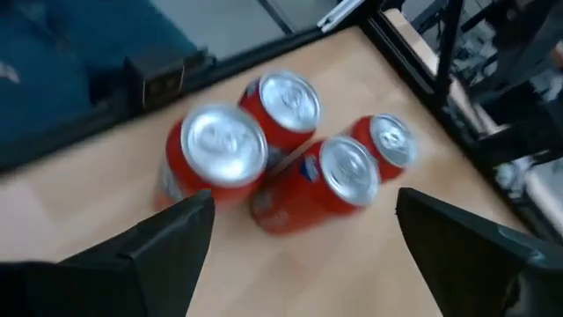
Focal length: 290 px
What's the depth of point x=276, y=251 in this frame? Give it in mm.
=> I'd estimate 291 millimetres.
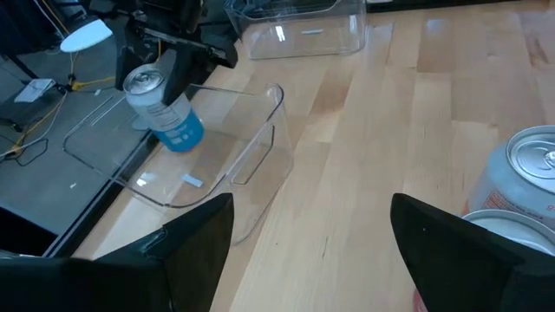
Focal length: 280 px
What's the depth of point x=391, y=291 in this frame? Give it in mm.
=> I'd estimate 249 millimetres.
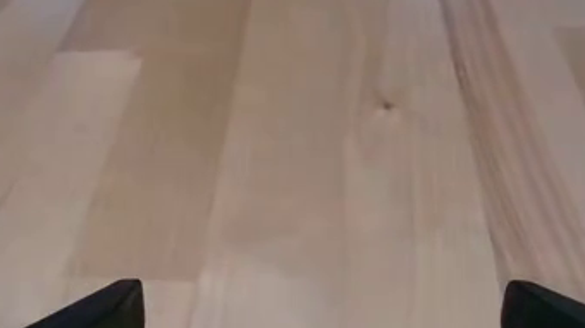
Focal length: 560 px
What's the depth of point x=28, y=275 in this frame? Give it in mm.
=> I'd estimate 182 millimetres.
